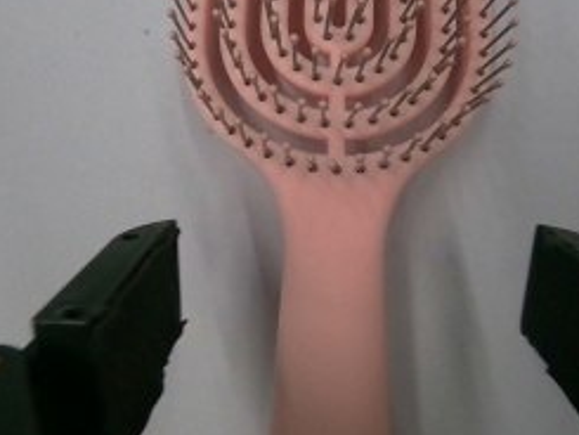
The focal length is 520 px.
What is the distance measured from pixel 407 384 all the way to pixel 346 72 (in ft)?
0.24

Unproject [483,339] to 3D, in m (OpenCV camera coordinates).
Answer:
(0.047, 0.029, 0.122)

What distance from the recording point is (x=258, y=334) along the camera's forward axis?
124mm

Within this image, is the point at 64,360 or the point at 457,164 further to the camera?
the point at 457,164

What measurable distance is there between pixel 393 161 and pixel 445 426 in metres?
0.07

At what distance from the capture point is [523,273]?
0.403 feet

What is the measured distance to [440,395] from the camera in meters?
0.12

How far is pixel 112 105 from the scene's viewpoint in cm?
12.7

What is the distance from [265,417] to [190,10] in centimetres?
9.7

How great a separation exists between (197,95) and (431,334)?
78 millimetres

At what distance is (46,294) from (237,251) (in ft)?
0.16

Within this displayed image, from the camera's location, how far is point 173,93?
12.6 centimetres

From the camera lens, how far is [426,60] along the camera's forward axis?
4.41 inches

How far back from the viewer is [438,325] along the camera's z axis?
12.3 centimetres

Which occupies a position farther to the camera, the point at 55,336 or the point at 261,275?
the point at 261,275

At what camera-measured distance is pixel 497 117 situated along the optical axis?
0.407 ft

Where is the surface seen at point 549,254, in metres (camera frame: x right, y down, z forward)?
(0.044, 0.006, 0.085)

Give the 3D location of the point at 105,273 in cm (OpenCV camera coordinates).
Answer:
(-2.7, 0.8, 7.5)

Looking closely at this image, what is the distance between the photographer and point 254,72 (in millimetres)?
110

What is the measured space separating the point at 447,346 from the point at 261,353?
0.147 ft

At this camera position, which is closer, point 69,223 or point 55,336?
point 55,336
